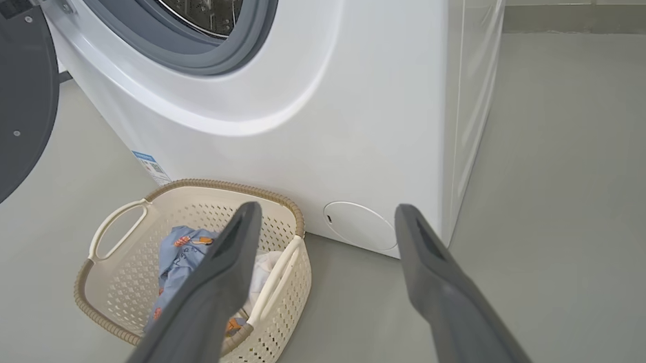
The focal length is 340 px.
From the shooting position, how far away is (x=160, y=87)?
0.449 meters

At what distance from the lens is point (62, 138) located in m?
1.020

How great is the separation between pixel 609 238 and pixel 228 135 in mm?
513

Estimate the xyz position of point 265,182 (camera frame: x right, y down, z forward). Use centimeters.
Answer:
(-8.0, 0.1, 47.6)

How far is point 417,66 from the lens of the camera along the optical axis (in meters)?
0.247

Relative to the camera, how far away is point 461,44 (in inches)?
9.94

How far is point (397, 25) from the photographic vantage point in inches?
9.09

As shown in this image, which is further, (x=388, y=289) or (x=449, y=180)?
(x=388, y=289)

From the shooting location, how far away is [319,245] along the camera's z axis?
1.768 ft

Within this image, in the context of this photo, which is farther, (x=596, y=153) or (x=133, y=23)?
(x=596, y=153)

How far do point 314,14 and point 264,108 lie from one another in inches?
5.59

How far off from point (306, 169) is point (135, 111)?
0.295 metres

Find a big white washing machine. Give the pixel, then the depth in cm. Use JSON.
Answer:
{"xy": [359, 81], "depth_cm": 28.1}

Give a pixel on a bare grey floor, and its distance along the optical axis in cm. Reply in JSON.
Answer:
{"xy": [620, 220], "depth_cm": 46.2}

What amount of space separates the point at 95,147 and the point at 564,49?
1.224m

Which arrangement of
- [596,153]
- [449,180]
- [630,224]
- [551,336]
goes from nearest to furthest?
[449,180] < [551,336] < [630,224] < [596,153]

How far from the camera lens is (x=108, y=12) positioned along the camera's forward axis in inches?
15.09

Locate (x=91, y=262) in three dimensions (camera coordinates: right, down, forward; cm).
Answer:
(-30.4, 10.6, 44.8)

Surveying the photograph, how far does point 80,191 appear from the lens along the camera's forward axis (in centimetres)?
80.4
